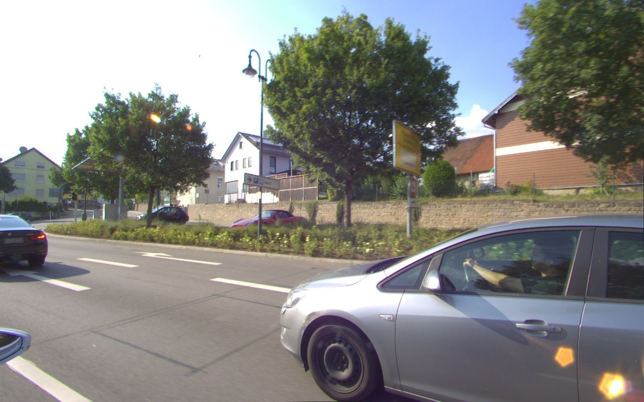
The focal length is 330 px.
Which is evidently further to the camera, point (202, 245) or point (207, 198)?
point (207, 198)

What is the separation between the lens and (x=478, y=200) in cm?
1888

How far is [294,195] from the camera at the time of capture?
33696 mm

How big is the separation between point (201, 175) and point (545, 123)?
16.7m

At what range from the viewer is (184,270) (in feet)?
27.2

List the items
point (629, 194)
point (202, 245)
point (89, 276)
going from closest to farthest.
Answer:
1. point (89, 276)
2. point (202, 245)
3. point (629, 194)

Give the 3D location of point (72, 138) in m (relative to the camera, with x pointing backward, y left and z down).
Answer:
(-23.40, 17.74, -4.70)

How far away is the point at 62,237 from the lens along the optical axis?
18.6 metres

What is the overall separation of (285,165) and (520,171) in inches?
1269

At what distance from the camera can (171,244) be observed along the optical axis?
13.4m

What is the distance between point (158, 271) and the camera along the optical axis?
818 cm

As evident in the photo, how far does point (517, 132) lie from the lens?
19.8 meters

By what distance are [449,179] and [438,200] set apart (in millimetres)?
1442

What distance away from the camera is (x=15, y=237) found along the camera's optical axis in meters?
7.71

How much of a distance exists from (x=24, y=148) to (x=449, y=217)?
8664 centimetres

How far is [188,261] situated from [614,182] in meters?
19.9

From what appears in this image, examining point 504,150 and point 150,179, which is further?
point 504,150

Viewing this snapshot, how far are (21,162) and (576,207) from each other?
283 ft

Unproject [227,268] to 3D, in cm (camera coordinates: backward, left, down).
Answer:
(-863, 247, 154)

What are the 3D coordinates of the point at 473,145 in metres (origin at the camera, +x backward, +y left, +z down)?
(-40.86, -18.68, -7.37)

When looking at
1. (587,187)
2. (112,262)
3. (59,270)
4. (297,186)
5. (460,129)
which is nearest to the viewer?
(59,270)

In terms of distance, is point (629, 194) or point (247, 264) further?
point (629, 194)

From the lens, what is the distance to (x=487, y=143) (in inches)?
1555
